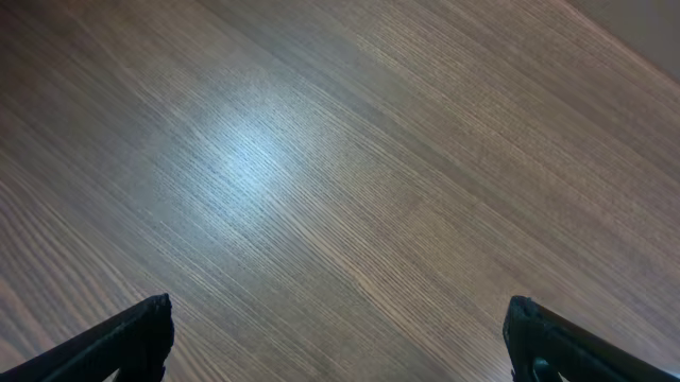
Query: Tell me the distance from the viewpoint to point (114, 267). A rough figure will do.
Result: 0.29 m.
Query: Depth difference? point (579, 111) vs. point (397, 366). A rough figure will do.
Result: 0.06 m.
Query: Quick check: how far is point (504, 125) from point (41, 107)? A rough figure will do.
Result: 0.44 m.
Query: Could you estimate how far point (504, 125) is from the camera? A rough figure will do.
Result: 0.34 m.
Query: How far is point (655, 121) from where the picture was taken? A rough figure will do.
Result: 0.35 m.
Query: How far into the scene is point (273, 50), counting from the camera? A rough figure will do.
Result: 0.34 m.
